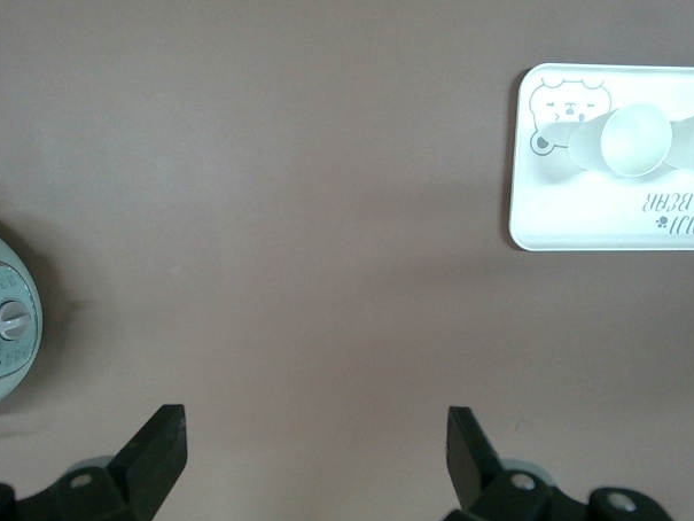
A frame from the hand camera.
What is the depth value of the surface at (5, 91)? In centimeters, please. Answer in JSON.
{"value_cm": 48.8}
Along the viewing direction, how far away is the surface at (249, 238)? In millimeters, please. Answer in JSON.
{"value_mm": 536}
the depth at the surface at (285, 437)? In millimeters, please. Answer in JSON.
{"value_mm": 587}
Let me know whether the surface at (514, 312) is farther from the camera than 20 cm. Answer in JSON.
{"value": true}
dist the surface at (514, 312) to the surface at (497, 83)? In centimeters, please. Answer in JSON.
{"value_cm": 28.6}
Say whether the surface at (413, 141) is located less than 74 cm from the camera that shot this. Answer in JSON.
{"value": true}
